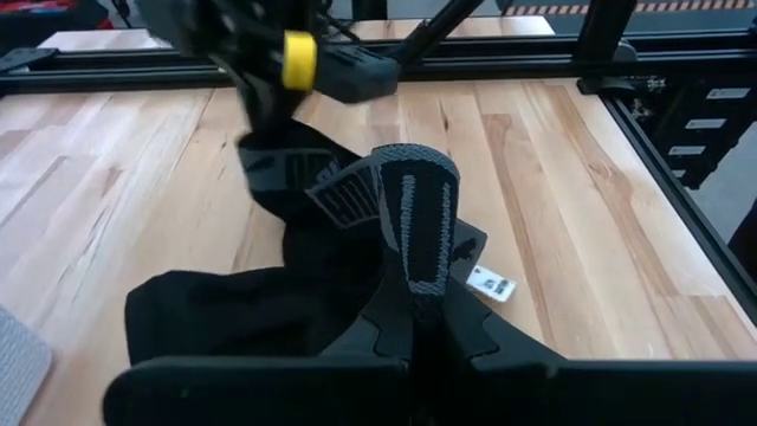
Prompt: Where does the white tag at pixel <487, 283> lie vertically with respect to the gripper's line of approach, according to the wrist camera, in inches? Round it. Digits only. Use signs: + is down.
Response: +3

Prompt: What's the remaining forward stroke to the grey garment at pixel <25, 350>, in inches? Round it. Digits only.
Response: 3

Prompt: How far do you have to raise or lower the gripper, in its own frame, to point straight at the grey garment at pixel <25, 350>, in inches? Round it. Digits only. Count down as positive.
Response: +4

Prompt: Which way is the grey garment at pixel <25, 350> from the fingertips, left or right, and how far, in inches? Round it. Digits only. Positive means right.
Response: -9

